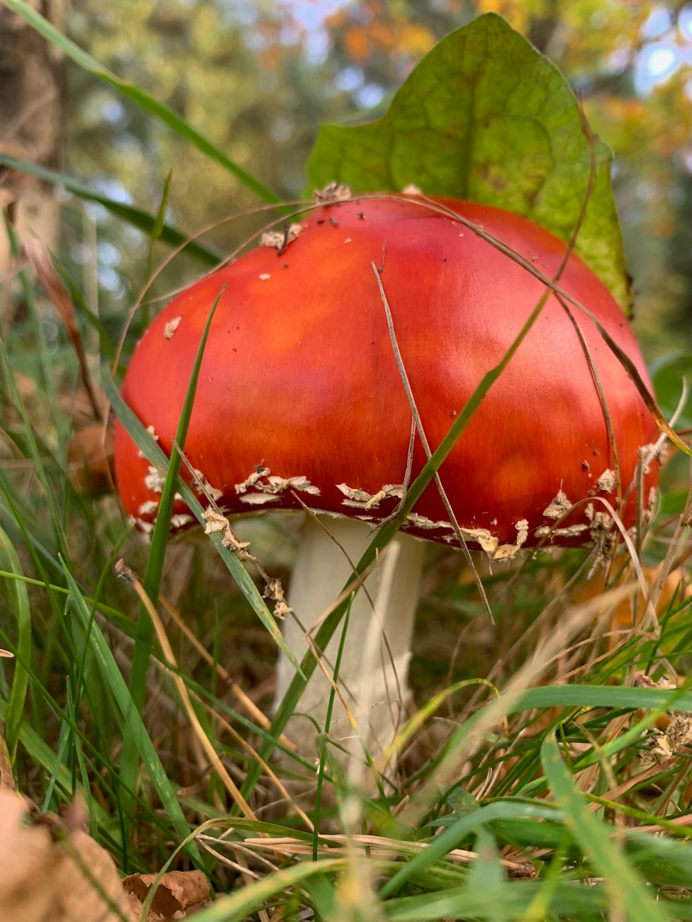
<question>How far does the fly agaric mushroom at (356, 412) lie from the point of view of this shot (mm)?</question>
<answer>The fly agaric mushroom at (356, 412) sits about 134 mm away.</answer>
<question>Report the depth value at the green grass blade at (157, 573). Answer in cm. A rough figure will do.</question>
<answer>Looks like 14 cm.</answer>
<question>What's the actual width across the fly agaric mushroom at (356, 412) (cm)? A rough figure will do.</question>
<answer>It measures about 9 cm.</answer>
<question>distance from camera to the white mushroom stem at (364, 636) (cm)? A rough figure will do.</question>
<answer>About 17 cm.</answer>
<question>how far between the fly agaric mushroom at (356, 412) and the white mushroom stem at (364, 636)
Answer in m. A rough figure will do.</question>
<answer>Just about 0.06 m.</answer>
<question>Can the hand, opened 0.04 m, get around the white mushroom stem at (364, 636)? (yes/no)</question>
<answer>yes</answer>
